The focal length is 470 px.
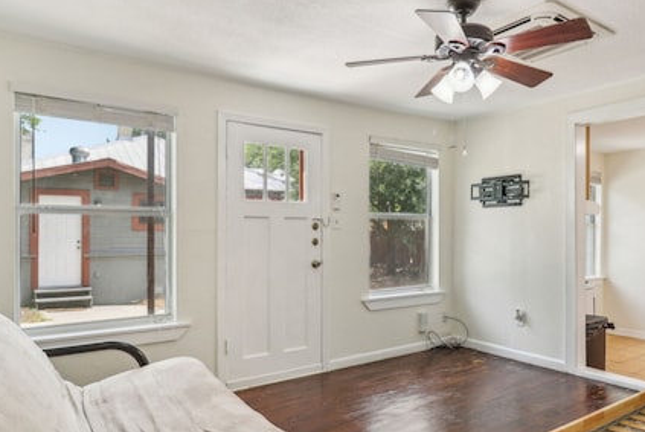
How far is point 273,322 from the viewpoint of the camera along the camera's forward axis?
12.7 feet

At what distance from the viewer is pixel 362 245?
4.34 meters

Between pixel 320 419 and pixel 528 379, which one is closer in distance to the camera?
pixel 320 419

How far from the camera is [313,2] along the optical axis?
248cm

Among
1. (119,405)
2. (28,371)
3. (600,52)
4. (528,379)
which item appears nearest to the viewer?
(28,371)

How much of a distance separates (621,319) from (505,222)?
2599 millimetres

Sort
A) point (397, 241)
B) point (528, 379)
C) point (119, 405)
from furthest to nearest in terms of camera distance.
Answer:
point (397, 241) → point (528, 379) → point (119, 405)

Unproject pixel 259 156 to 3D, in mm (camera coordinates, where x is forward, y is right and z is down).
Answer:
(3907, -476, -464)

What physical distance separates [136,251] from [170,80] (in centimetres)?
122

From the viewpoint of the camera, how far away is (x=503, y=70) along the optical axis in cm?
241

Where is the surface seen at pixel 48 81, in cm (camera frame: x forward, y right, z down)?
(318, -164, -80)

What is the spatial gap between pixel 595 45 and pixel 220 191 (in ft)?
8.99

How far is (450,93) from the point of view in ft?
8.45

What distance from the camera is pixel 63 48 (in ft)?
10.6

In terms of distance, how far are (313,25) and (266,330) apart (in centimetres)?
229

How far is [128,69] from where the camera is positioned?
11.2 feet

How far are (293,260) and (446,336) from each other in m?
1.93

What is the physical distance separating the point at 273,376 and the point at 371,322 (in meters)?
1.04

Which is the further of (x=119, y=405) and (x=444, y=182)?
(x=444, y=182)

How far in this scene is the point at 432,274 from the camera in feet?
15.9

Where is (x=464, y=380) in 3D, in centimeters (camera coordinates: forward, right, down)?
(363, 115, 133)

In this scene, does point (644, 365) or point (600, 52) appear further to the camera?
point (644, 365)

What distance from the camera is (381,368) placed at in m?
4.08
